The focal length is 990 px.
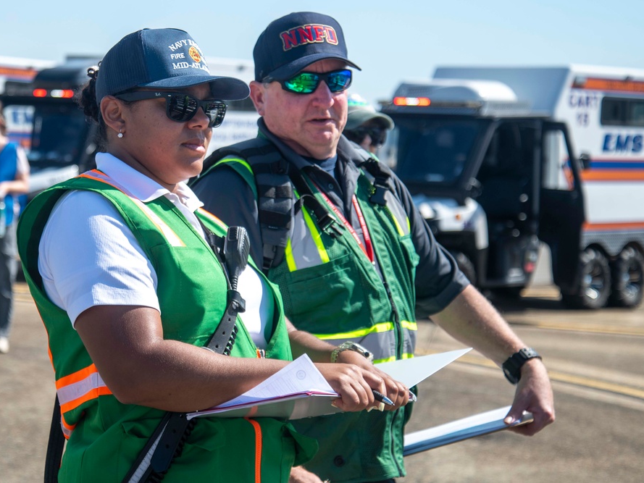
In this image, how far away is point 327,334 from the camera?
265 centimetres

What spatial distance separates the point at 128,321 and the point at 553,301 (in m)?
11.5

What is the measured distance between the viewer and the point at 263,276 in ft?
7.34

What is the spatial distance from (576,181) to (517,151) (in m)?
0.87

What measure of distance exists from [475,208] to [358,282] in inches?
311

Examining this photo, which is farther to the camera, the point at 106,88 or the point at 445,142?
the point at 445,142

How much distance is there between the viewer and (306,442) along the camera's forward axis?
6.88ft

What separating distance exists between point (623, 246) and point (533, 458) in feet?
24.5

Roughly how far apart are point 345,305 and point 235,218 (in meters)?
0.38

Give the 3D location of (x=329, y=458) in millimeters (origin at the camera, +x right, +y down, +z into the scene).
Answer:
(20, 590, 2688)

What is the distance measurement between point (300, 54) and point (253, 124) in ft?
40.9

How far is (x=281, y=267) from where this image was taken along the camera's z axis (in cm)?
264

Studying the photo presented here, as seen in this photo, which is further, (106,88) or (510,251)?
(510,251)

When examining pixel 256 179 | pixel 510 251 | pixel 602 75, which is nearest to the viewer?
pixel 256 179

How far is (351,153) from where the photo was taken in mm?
3031

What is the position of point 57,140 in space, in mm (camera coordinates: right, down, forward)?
(-3451, -1324, 12832)

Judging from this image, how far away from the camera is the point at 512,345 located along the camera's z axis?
3.04m

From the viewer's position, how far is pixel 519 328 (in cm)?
1034

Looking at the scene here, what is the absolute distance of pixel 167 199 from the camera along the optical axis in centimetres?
204

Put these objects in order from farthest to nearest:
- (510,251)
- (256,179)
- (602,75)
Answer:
1. (602,75)
2. (510,251)
3. (256,179)

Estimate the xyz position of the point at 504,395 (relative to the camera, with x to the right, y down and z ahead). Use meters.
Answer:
(1.32, 1.11, 7.17)

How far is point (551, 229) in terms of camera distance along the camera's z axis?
446 inches
